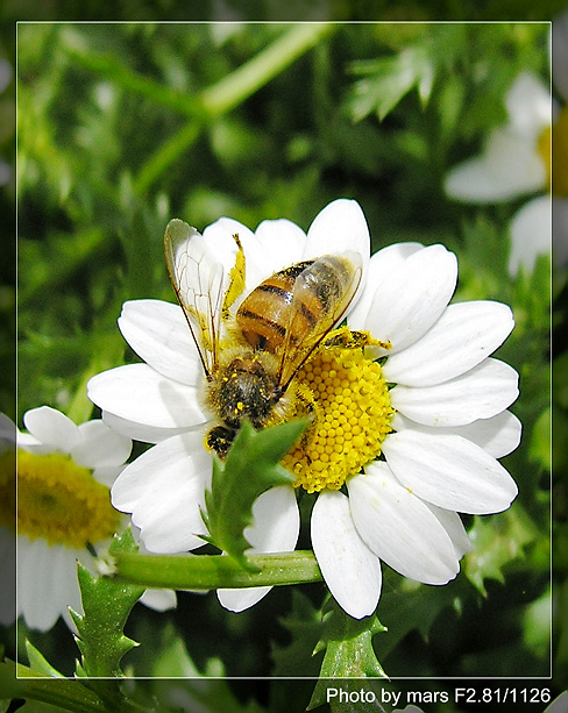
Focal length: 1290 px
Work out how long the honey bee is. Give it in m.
0.014 m
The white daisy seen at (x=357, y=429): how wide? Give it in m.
0.026 m
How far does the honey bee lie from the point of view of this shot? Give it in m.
0.082 m
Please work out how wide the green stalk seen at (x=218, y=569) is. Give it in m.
0.002 m
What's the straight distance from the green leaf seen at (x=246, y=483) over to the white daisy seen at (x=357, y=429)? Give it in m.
0.012 m
